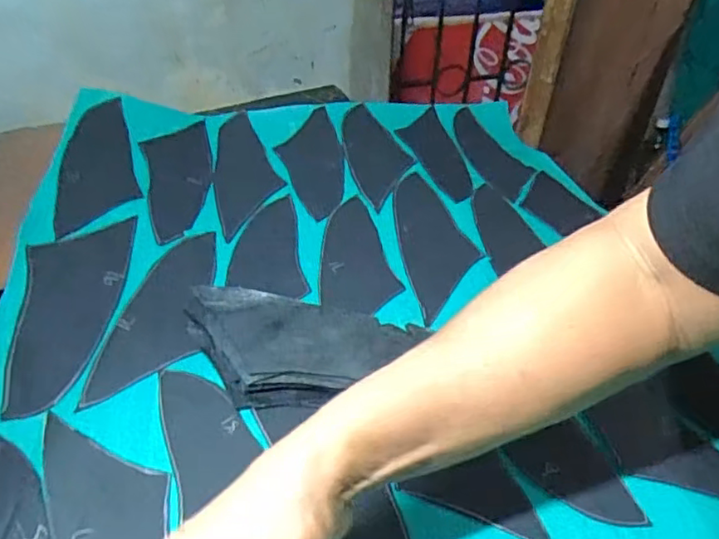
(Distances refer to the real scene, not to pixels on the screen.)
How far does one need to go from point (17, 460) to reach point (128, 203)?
0.839 ft

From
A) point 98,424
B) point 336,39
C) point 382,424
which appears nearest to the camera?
point 382,424

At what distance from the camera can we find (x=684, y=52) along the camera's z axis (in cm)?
135.6

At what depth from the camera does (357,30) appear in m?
1.290

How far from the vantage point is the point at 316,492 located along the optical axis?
264 mm

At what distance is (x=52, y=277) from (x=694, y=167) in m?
0.448

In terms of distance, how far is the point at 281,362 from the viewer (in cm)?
44.0

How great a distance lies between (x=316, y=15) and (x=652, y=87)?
77.5 cm

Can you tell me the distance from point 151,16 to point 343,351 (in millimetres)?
937

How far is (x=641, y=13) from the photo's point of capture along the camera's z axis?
1.118 metres

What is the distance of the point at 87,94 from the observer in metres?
0.630

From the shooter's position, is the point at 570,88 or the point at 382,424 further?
the point at 570,88

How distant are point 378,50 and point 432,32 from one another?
6.45 inches

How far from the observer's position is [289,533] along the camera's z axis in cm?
25.6

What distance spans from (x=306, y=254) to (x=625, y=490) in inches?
12.55

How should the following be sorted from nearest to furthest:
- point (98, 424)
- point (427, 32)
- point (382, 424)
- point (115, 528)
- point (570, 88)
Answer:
point (382, 424) → point (115, 528) → point (98, 424) → point (570, 88) → point (427, 32)

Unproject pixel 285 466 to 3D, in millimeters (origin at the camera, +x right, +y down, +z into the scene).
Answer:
(-33, 89, 273)

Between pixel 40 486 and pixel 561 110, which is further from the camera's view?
pixel 561 110

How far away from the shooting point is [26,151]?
0.632 metres

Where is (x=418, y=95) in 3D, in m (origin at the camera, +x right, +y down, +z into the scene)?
(0.156, -0.463, 1.615)

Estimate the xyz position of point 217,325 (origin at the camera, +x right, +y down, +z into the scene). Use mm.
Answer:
(-109, 43, 468)

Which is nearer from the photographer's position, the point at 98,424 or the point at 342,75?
the point at 98,424

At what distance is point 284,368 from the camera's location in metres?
0.438
